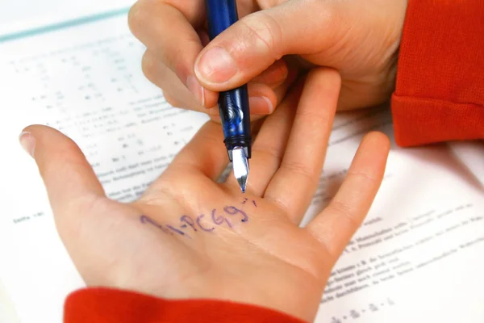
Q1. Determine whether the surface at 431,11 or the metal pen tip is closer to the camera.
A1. the metal pen tip

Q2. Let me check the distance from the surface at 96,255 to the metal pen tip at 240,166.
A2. about 6.9 centimeters

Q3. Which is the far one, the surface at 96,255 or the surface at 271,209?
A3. the surface at 271,209

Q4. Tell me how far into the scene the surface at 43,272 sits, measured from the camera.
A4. about 29.4 centimeters

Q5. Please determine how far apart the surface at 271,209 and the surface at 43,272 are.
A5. about 10.2 centimeters

